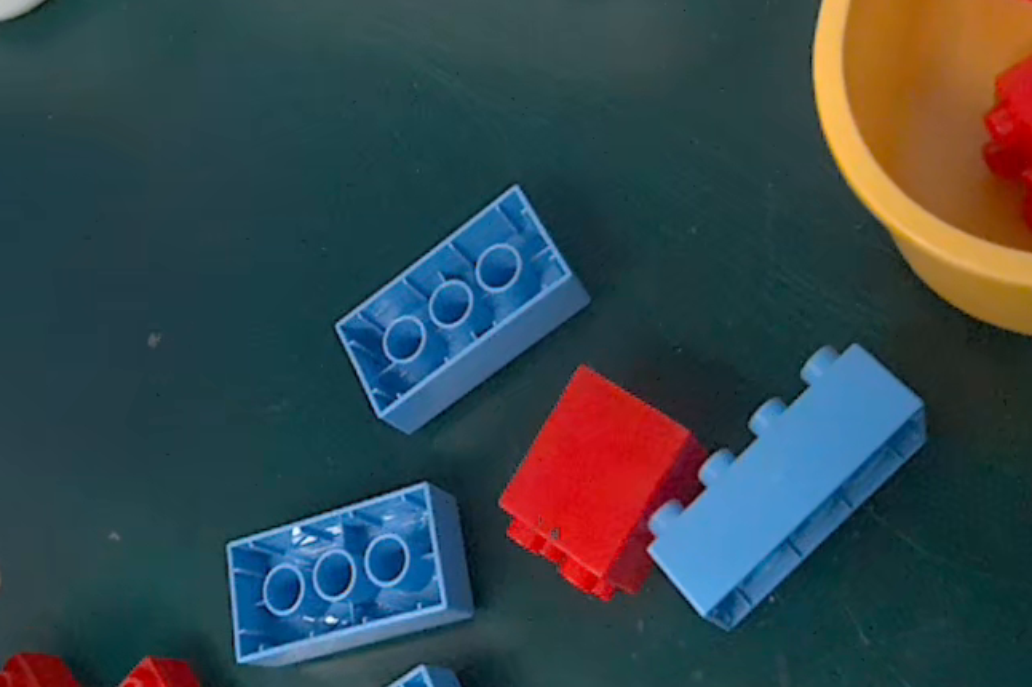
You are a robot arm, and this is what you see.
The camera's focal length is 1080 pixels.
Query: Can you estimate how wide the red lego at pixel column 612, row 459 actually is, in centimetres? Round it.
Result: 3
